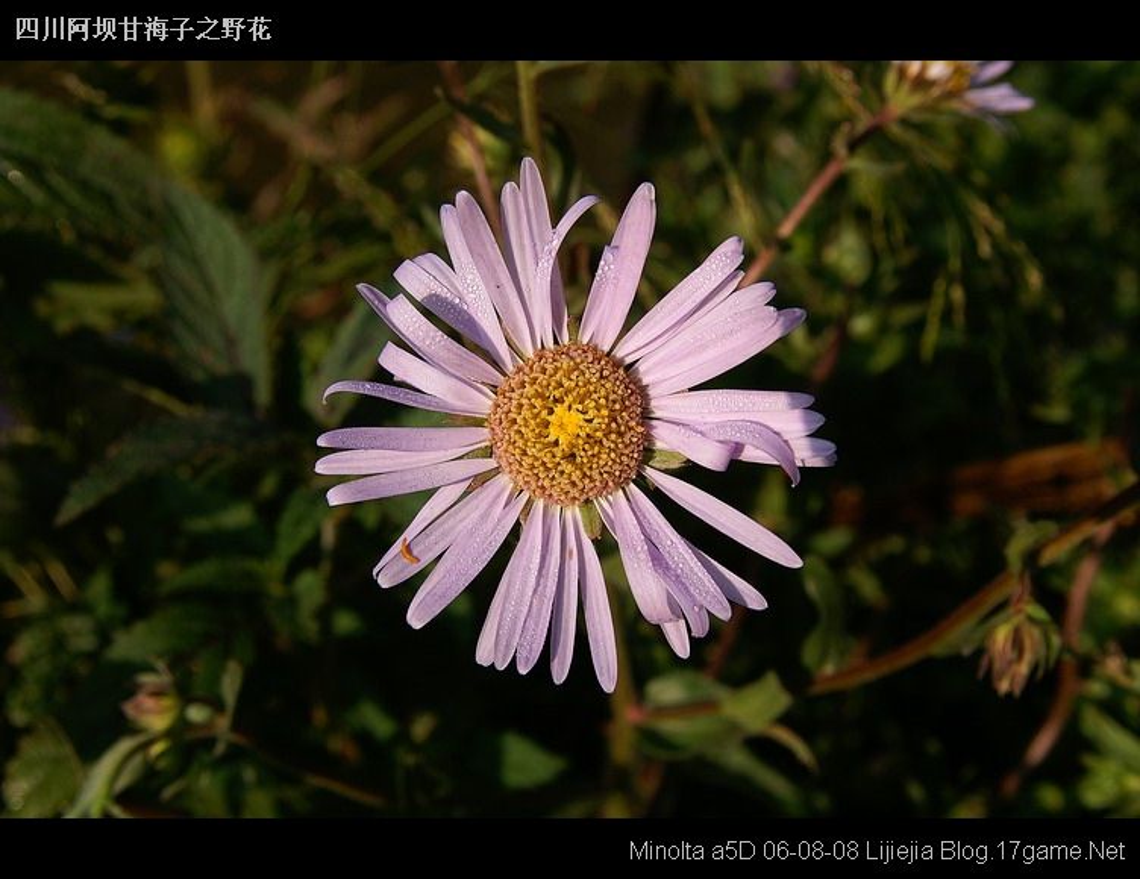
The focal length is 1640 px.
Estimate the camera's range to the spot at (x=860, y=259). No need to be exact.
Depth: 18 cm.

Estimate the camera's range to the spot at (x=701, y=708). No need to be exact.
Depth: 16 cm.

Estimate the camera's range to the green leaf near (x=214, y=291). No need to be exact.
Depth: 17 cm.

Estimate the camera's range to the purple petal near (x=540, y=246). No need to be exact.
Depth: 14 cm.

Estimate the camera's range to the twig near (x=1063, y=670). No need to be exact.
Depth: 18 cm.

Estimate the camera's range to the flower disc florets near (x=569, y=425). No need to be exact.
Depth: 14 cm.

